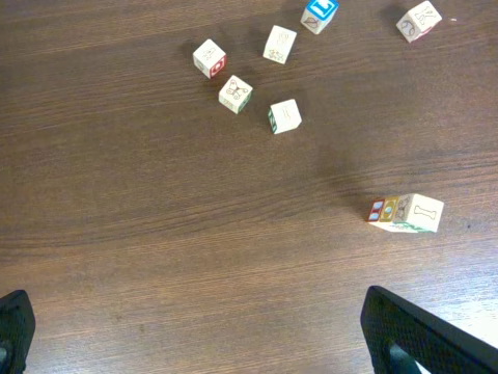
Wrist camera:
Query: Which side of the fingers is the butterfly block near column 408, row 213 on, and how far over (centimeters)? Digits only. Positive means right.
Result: +20.2
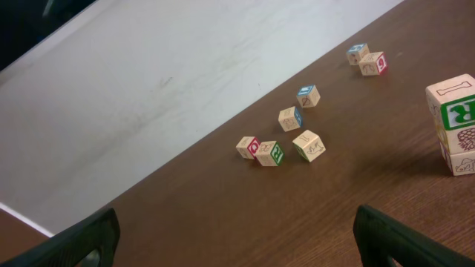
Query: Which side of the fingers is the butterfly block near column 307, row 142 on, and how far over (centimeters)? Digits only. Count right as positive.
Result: +9.9
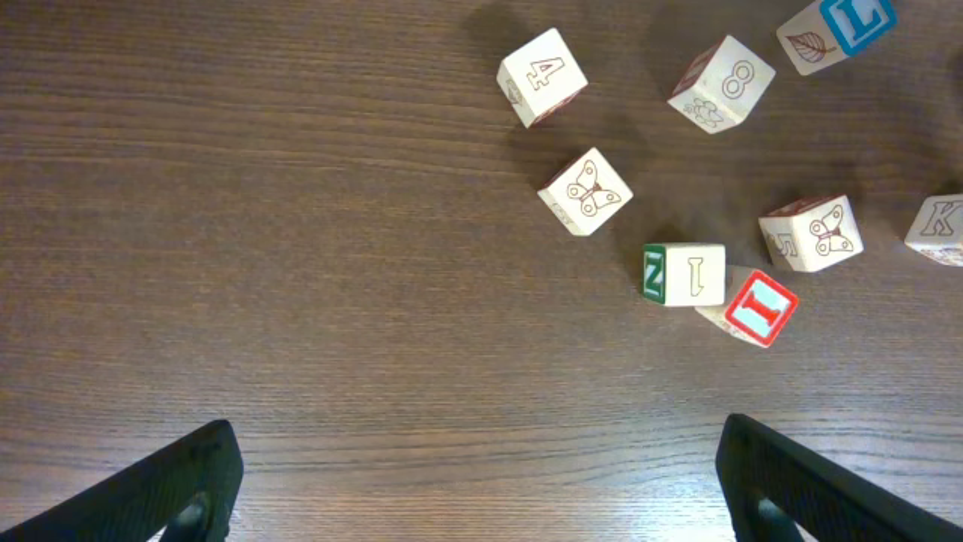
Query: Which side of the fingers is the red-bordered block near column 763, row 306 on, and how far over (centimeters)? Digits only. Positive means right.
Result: +14.0
